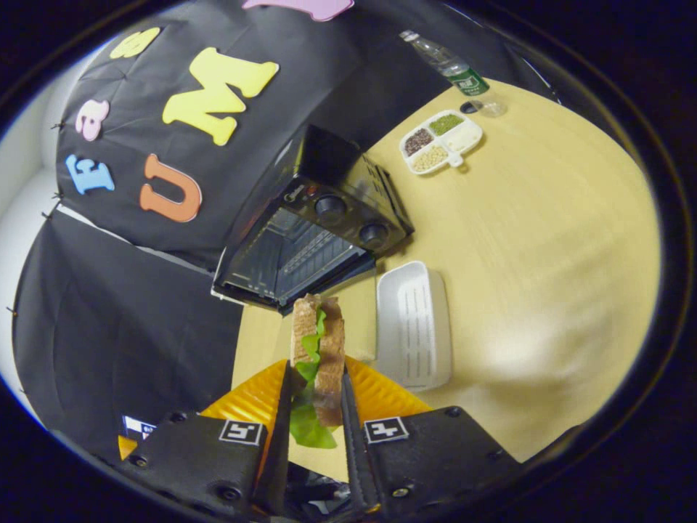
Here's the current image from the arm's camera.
Give the 3D distance separating the oven at <310, 232> and the white tray at <413, 323>.
Options: 21 cm | 35 cm
Answer: 35 cm
Give the 3D distance separating the sandwich at <319, 349> and the point at <275, 151>.
Options: 67 cm | 23 cm | 114 cm | 39 cm
Answer: 67 cm
Give the 3D distance separating the point at <210, 216> and the point at <205, 389>.
Options: 101 cm | 142 cm | 200 cm
Answer: 101 cm
Give the 3D distance separating the point at <214, 359> and the point at <155, 145>.
Options: 269 cm | 26 cm | 57 cm | 124 cm
Answer: 124 cm
Give the 3D distance separating the point at <247, 414> and the point at <173, 325>.
Options: 532 cm | 204 cm | 127 cm | 330 cm
Answer: 127 cm
Farther one, the oven at <310, 232> or the sandwich at <319, 349>?
Options: the oven | the sandwich
Answer: the oven
